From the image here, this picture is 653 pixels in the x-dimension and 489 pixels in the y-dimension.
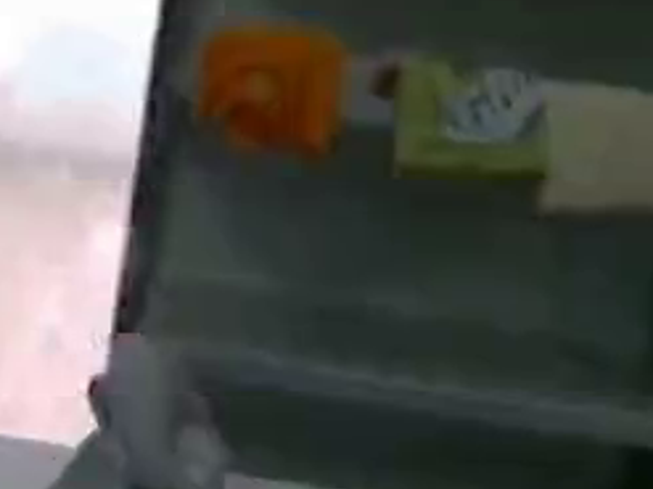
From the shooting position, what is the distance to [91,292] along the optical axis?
1692 millimetres

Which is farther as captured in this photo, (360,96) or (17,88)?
(17,88)

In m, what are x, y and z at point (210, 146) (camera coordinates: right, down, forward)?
(-0.201, -0.166, 1.488)

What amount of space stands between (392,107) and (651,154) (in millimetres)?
333

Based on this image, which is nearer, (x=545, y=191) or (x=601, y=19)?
(x=545, y=191)

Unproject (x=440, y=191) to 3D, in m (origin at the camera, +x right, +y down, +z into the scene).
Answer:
(0.182, -0.087, 1.556)

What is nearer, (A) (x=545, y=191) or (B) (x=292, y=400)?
(A) (x=545, y=191)

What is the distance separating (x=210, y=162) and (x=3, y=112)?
0.466m

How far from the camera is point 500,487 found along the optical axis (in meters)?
1.626

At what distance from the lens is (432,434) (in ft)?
5.218

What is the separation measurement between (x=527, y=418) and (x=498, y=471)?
42.2 cm

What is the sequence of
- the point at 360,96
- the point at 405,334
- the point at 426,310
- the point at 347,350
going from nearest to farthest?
the point at 360,96, the point at 347,350, the point at 405,334, the point at 426,310

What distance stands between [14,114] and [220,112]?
70.6 centimetres

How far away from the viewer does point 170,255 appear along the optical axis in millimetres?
1503

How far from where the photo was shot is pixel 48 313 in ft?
5.559

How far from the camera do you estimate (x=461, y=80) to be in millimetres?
1182

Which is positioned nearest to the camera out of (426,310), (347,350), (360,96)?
(360,96)

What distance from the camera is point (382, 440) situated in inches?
62.21

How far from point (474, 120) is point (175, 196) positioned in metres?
0.547

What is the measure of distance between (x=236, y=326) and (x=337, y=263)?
30.6cm

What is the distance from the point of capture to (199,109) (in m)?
1.119

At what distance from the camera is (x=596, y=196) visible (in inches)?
47.67

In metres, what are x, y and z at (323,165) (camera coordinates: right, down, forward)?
(-0.012, -0.132, 1.519)
